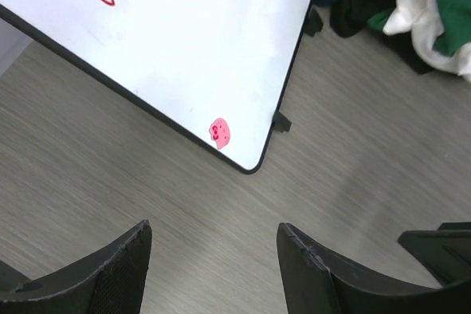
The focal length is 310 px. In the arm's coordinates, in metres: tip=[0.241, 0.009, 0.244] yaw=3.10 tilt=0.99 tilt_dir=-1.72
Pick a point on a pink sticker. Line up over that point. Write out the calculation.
Pink sticker: at (220, 131)
Spot straight below the gripper: (187, 227)
Error right in the image ≈ 0.025 m
Error up in the image ≈ 0.092 m
Image right, in the arm's axes = (cos(yaw), sin(yaw)) = (cos(3.10), sin(3.10)) = (-0.999, 0.042)
Image up, in the arm's axes = (-sin(yaw), cos(yaw)) = (-0.042, -0.999)
Move = error right · image right + error up · image up = 0.025 · (-0.999, 0.042) + 0.092 · (-0.042, -0.999) = (-0.029, -0.091) m
Target = tip + move = (0.241, 0.009) + (-0.029, -0.091) = (0.212, -0.082) m
Distance to move = √((-0.029)² + (-0.091)²) = 0.096 m
Lined up before moving (within 0.02 m)? 0.096 ≥ 0.02, so no
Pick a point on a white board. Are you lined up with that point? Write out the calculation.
White board: at (204, 60)
Spot straight below the gripper: (187, 227)
Error right in the image ≈ 0.006 m
Error up in the image ≈ 0.146 m
Image right, in the arm's axes = (cos(yaw), sin(yaw)) = (cos(3.10), sin(3.10)) = (-0.999, 0.042)
Image up, in the arm's axes = (-sin(yaw), cos(yaw)) = (-0.042, -0.999)
Move = error right · image right + error up · image up = 0.006 · (-0.999, 0.042) + 0.146 · (-0.042, -0.999) = (-0.012, -0.146) m
Target = tip + move = (0.241, 0.009) + (-0.012, -0.146) = (0.229, -0.137) m
Distance to move = √((-0.012)² + (-0.146)²) = 0.146 m
Lined up (within 0.02 m)? 0.146 ≥ 0.02, so no
